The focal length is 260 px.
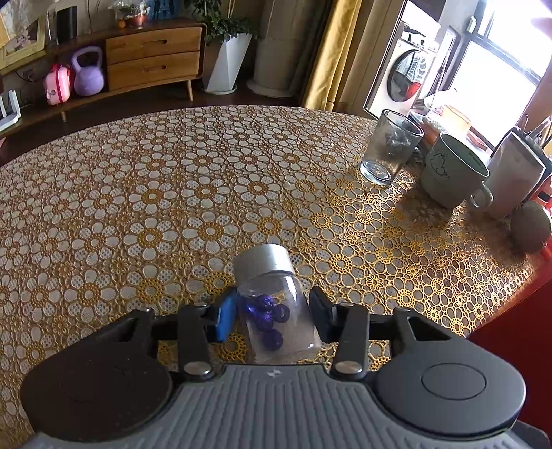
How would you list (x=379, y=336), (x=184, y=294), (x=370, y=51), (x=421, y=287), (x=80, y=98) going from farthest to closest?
(x=370, y=51) > (x=80, y=98) > (x=421, y=287) > (x=184, y=294) > (x=379, y=336)

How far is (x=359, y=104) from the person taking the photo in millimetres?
1398

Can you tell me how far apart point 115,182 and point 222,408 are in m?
0.23

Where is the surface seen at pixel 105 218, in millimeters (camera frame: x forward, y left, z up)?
(181, 138, 9)

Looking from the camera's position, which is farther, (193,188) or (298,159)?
(298,159)

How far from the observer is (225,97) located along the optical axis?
1.35 m

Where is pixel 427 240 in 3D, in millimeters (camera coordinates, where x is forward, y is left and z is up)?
(242, -165, -11)

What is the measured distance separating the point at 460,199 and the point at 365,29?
1.33 m

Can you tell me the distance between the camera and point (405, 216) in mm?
258

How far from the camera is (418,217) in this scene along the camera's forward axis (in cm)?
26.3

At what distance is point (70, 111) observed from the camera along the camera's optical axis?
3.337 feet

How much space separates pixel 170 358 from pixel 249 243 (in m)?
0.10

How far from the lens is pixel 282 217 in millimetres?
220

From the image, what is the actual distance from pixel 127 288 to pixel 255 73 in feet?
5.33

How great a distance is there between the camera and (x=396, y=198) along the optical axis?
0.898 ft

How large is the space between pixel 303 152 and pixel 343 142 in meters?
0.08

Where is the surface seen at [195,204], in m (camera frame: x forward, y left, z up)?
(0.210, 0.066, 0.021)

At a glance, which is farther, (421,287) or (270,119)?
(270,119)

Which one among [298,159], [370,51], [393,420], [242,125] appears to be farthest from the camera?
[370,51]

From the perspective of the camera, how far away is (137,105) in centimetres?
113.5

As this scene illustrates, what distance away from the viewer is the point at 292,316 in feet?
0.42

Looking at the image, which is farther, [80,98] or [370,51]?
[370,51]

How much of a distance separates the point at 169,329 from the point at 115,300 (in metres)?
0.08
